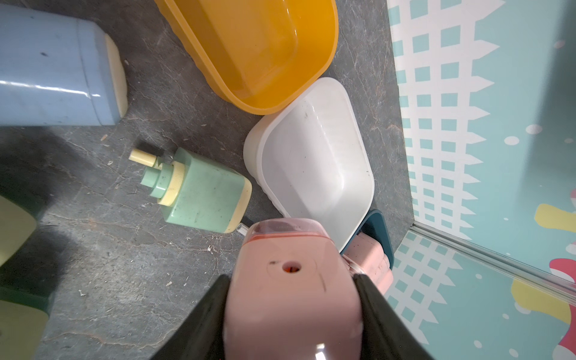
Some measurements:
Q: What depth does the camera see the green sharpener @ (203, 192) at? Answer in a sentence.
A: The green sharpener @ (203, 192) has a depth from the camera of 16.6 cm.
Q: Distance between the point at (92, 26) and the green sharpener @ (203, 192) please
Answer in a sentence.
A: From the point at (92, 26) to the green sharpener @ (203, 192) it is 11.2 cm.
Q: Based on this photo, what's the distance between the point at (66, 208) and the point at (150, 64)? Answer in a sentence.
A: The point at (66, 208) and the point at (150, 64) sit about 14.0 cm from each other.
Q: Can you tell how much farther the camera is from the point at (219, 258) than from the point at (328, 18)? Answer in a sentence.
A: The range offset of the point at (219, 258) beyond the point at (328, 18) is 4.9 cm.
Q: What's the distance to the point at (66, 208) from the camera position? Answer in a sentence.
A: The camera sees the point at (66, 208) at a depth of 17.5 cm.
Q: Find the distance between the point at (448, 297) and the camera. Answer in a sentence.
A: The range from the camera to the point at (448, 297) is 60.5 cm.
